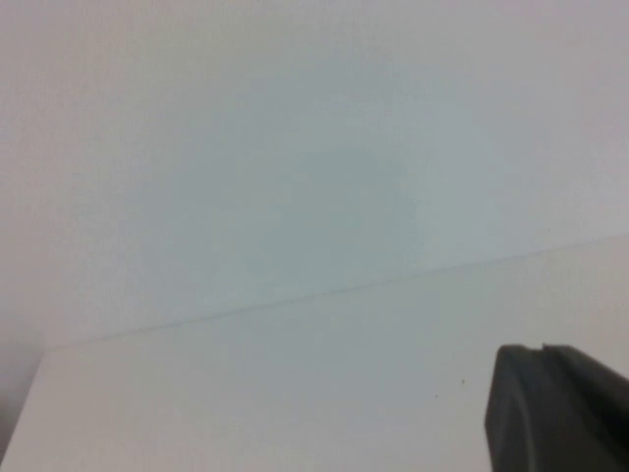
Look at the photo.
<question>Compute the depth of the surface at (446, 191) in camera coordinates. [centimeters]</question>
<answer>58.5 cm</answer>
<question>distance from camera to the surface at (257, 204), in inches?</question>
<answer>21.8 in</answer>
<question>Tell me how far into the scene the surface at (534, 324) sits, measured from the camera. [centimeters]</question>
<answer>54.0 cm</answer>
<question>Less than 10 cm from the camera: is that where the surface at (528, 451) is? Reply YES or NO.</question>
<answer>YES</answer>
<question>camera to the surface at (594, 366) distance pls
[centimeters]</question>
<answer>10.3 cm</answer>
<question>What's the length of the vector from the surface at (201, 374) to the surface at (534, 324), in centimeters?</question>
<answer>29.9 cm</answer>
